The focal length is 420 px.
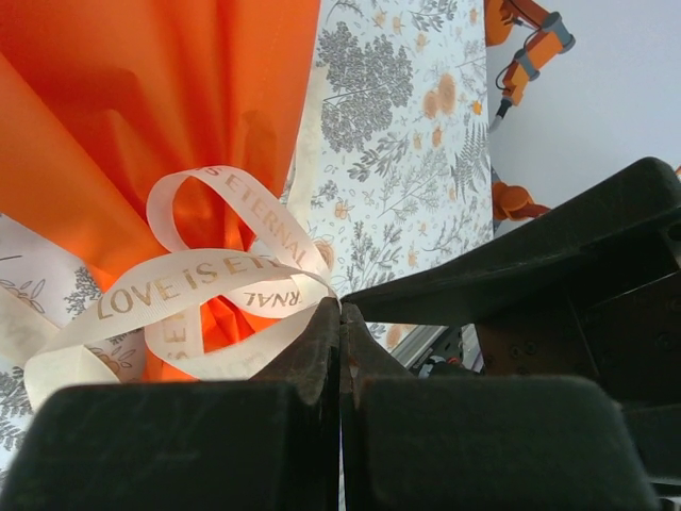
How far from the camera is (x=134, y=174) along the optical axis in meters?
0.199

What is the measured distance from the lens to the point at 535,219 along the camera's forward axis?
5.82 inches

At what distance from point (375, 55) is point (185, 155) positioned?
25.2 centimetres

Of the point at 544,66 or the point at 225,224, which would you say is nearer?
the point at 225,224

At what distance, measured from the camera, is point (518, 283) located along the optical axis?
0.502ft

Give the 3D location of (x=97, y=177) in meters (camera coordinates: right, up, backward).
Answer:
(-0.097, 0.032, -0.168)

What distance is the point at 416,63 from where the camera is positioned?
43.9 centimetres

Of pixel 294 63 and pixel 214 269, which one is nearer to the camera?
pixel 214 269

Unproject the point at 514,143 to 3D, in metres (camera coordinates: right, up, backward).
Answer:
(0.281, 0.179, -0.655)

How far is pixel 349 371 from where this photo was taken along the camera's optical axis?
83 millimetres

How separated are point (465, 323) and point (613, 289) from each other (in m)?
0.060

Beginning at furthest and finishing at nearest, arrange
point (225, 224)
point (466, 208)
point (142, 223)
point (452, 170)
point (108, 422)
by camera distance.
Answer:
1. point (466, 208)
2. point (452, 170)
3. point (225, 224)
4. point (142, 223)
5. point (108, 422)

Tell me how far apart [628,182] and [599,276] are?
0.035 m

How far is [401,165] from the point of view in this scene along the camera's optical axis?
17.40 inches

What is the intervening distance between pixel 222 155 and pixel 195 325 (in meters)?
0.085

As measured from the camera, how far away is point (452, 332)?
1.872 ft

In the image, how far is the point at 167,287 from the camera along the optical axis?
0.521 ft
